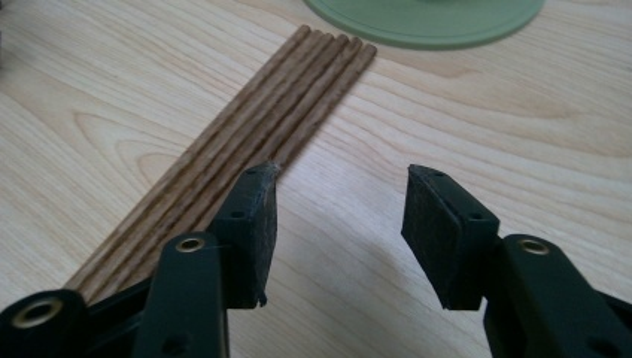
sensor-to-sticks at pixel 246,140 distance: 142 mm
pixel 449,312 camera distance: 111 mm
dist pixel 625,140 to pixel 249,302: 176 mm
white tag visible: N
